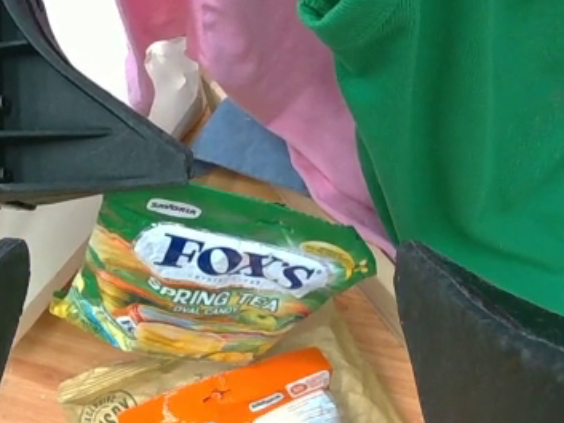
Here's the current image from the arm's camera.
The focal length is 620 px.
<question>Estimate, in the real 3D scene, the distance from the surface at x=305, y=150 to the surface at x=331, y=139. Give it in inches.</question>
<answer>Best guess: 0.8 in.</answer>
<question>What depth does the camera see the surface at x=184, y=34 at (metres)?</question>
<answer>About 0.356 m.</answer>
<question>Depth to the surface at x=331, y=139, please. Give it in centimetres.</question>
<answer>Somewhere near 45.0 cm.</answer>
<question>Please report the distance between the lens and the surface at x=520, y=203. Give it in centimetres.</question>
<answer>42.8 cm.</answer>
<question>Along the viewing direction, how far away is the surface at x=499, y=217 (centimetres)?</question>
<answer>About 42.3 cm from the camera.</answer>
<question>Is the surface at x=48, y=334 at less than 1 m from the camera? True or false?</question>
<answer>True.</answer>
